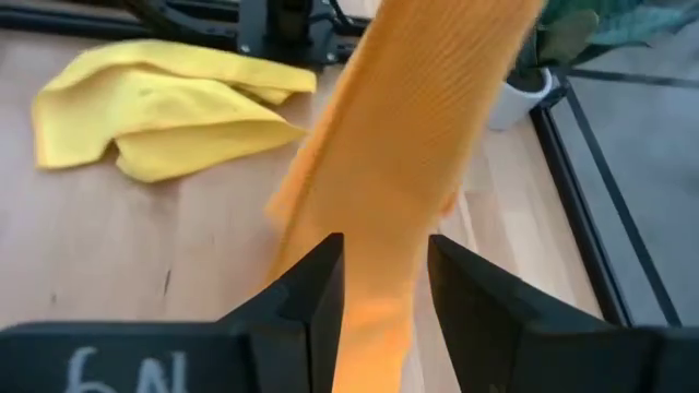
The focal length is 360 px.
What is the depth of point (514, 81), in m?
0.455
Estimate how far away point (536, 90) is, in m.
0.457
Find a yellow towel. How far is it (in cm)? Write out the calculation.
Location: (142, 93)
Opposite edges: (38, 95), (301, 130)
Apparent size = √((301 - 38)² + (130 - 95)²) = 265 px
Actual size ≈ 26.0 cm
Distance = focal length · actual size / apparent size = 360 · 26.0 / 265 = 35.3 cm
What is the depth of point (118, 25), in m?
0.415
